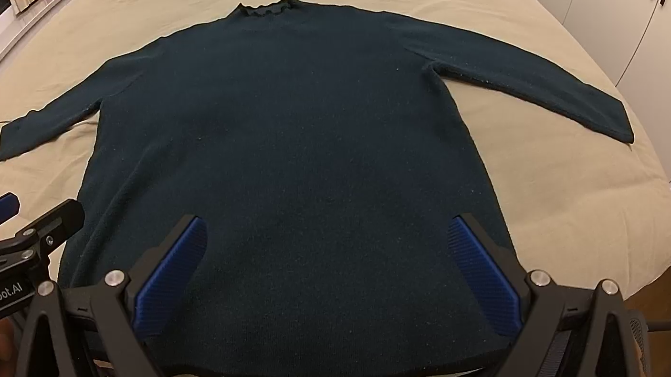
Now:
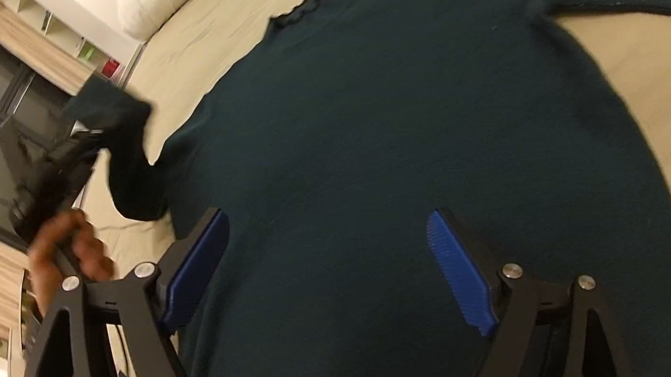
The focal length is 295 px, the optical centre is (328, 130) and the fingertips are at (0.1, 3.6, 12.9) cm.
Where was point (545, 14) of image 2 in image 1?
[434, 71]
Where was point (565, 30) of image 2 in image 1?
[444, 84]
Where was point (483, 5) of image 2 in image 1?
[397, 54]
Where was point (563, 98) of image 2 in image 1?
[428, 116]
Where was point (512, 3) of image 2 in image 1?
[415, 60]
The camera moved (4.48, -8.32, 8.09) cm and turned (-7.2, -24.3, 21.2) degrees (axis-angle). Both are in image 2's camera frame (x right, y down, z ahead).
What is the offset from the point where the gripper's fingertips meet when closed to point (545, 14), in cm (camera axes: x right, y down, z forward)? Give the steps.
Same point in image 1: (434, 71)
Lens distortion: too large to triangulate
Estimated depth ≈ 16.1 cm
Right of the camera ≈ 16.1 cm
Down from the camera ≈ -8.6 cm
Offset = (right, down, depth) - fingertips = (16.1, -8.6, 16.1) - (0.1, 3.6, 12.9) = (16.0, -12.2, 3.2) cm
Between the fingers? no
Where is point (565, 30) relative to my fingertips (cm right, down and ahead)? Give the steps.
Same point in image 1: (444, 84)
Lens distortion: too large to triangulate
Estimated depth ≈ 15.2 cm
Right of the camera ≈ 17.2 cm
Down from the camera ≈ -7.2 cm
Offset = (right, down, depth) - fingertips = (17.2, -7.2, 15.2) - (0.1, 3.6, 12.9) = (17.1, -10.8, 2.3) cm
Between the fingers? no
